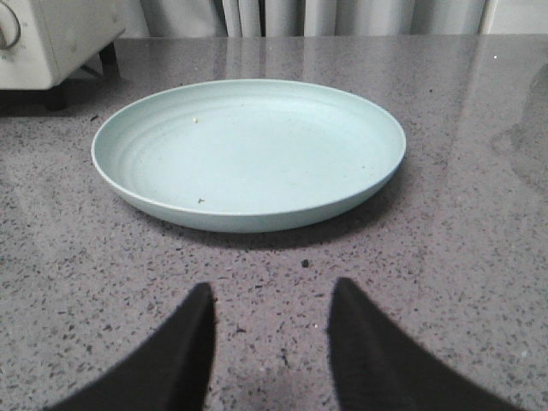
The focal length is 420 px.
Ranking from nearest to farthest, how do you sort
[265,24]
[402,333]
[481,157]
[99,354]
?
[402,333] < [99,354] < [481,157] < [265,24]

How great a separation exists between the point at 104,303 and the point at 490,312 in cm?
17.1

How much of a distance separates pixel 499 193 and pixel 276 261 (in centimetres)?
15.2

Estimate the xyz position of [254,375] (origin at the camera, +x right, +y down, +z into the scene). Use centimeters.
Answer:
(-0.8, 6.8, 15.9)

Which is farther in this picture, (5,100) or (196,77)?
(196,77)

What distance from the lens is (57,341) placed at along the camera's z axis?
17.2 cm

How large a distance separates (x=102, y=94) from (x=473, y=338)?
0.378m

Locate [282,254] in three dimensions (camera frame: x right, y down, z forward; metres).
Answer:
(0.003, 0.030, 0.215)

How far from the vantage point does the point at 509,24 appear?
2.046 ft

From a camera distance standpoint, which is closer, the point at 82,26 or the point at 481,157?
the point at 481,157

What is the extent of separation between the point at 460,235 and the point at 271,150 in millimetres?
140

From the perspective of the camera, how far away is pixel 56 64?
0.342m

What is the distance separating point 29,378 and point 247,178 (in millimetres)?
158

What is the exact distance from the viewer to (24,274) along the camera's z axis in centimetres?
20.4

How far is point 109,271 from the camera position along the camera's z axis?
206 millimetres

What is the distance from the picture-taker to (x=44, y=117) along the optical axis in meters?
0.360

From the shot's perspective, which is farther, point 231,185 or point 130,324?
point 231,185

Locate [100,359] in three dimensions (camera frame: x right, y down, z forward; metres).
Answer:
(-0.069, 0.063, 0.165)

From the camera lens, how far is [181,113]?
0.343m

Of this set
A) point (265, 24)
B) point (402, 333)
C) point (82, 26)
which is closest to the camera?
point (402, 333)

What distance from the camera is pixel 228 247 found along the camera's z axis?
221mm

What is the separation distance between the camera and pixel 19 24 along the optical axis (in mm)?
312

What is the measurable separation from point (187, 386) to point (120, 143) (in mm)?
239
